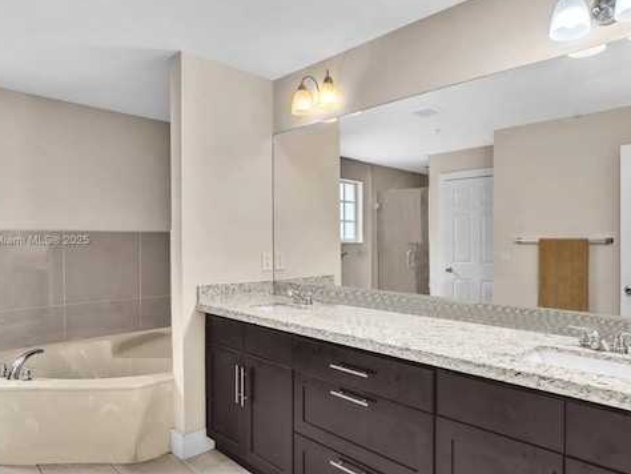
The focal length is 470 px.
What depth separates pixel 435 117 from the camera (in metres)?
2.26

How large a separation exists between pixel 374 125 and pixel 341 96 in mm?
293

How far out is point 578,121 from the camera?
71.0 inches

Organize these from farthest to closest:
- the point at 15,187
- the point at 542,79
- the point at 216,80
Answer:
the point at 15,187 → the point at 216,80 → the point at 542,79

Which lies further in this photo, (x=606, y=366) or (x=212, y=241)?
(x=212, y=241)

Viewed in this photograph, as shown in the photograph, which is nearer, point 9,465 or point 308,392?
point 308,392

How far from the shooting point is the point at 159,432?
109 inches

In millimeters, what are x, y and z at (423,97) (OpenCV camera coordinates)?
(535, -682, 2273)

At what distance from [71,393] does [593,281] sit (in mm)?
2676

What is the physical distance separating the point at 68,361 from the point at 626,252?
3.54m

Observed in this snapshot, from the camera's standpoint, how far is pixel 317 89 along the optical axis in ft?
9.30

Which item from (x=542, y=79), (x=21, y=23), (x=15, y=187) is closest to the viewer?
(x=542, y=79)

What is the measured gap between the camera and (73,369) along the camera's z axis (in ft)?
11.5

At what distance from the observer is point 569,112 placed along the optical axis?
5.99ft

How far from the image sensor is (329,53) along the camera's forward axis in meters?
2.69

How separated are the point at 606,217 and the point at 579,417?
857 mm

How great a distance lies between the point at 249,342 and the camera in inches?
96.6

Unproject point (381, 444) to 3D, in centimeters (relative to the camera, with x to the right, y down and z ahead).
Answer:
(25, 79, 177)

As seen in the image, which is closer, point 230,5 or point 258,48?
point 230,5

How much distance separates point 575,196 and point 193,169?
199cm

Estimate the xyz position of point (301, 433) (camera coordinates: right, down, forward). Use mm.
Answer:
(-60, 898, 2143)

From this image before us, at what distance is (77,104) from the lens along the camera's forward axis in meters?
3.75

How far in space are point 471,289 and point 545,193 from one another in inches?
21.5
